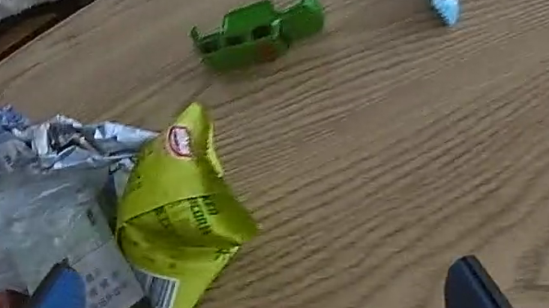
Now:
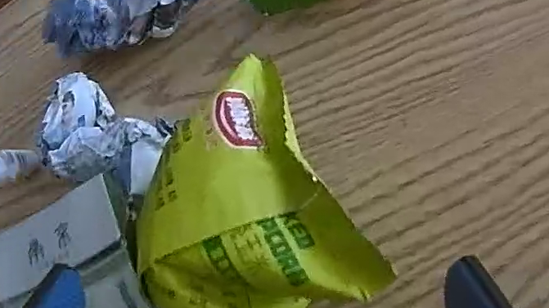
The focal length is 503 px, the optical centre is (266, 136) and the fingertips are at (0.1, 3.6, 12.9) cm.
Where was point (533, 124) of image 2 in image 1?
[384, 152]
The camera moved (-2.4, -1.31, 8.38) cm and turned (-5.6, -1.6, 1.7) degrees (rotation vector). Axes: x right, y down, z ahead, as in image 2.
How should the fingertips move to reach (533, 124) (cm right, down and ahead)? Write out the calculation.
Match in image 1: (384, 152)
Lens distortion: too large to triangulate
Depth ≈ 14.6 cm
Right of the camera ≈ 8.6 cm
Down from the camera ≈ -0.4 cm
From the fingertips = (right, down, depth) - fingertips = (8.6, -0.4, 14.6) - (0.1, 3.6, 12.9) = (8.5, -4.0, 1.7) cm
Between the fingers? no
